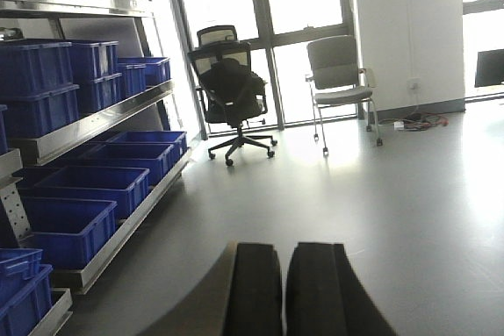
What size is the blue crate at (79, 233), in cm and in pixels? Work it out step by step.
True size: about 34.4 cm
Endpoints: (33, 232), (111, 235)
Size in pixels = sqrt((111 - 33)^2 + (235 - 232)^2) = 78 px
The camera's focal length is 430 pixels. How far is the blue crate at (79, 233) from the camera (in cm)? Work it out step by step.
Distance from the camera = focal length * true size / size in pixels = 430 * 34.4 / 78 = 189.6 cm
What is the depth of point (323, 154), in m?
3.558
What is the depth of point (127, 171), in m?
2.531
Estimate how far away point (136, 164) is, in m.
2.758
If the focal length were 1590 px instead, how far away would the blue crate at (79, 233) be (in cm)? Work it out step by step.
Distance from the camera = focal length * true size / size in pixels = 1590 * 34.4 / 78 = 701.2 cm
